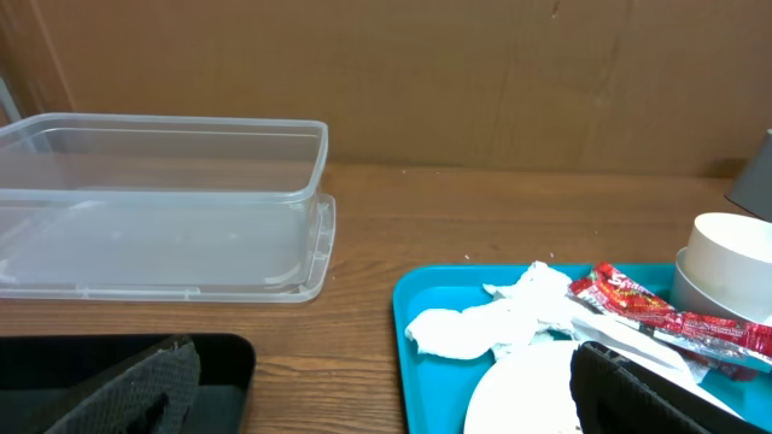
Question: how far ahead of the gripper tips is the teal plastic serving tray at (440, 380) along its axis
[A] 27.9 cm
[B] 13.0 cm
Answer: [B] 13.0 cm

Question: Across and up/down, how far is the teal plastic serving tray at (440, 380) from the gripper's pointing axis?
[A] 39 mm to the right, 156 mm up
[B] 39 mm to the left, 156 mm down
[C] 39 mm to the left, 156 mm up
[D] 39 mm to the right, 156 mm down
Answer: [D] 39 mm to the right, 156 mm down

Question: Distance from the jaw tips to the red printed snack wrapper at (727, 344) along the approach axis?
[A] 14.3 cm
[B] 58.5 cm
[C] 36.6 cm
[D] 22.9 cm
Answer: [A] 14.3 cm

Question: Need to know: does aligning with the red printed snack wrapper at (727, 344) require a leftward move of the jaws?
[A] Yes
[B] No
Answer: [B] No

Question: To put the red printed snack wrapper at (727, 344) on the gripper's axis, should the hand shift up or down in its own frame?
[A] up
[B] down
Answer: [B] down

